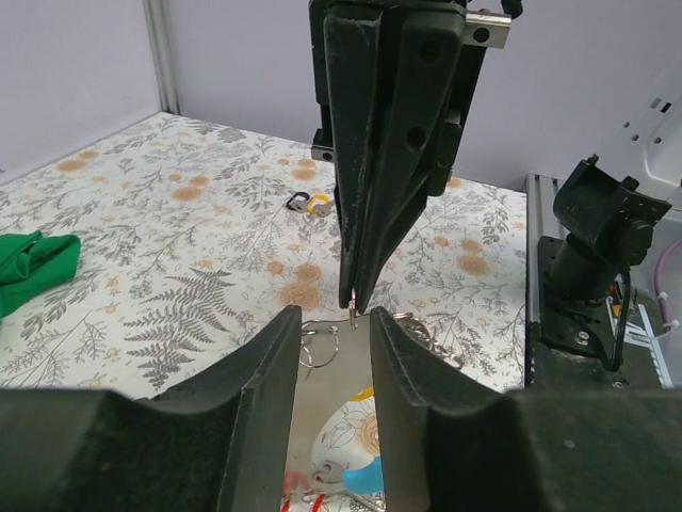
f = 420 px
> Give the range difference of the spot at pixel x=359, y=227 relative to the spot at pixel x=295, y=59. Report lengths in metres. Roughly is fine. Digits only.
-0.55
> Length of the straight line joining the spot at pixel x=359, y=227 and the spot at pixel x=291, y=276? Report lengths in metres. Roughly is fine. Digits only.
0.29
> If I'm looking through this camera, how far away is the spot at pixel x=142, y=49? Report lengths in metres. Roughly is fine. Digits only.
0.77
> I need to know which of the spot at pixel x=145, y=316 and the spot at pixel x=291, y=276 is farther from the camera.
spot at pixel x=291, y=276
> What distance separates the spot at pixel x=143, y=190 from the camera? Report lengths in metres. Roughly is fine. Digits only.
0.58
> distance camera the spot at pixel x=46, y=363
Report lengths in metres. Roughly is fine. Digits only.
0.35
